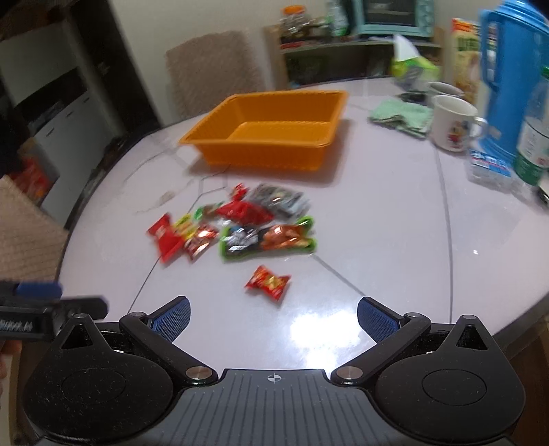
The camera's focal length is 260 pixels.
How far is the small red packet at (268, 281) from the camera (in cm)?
29.7
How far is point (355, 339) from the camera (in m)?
0.232
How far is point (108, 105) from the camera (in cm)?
237.5
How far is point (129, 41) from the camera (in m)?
0.949
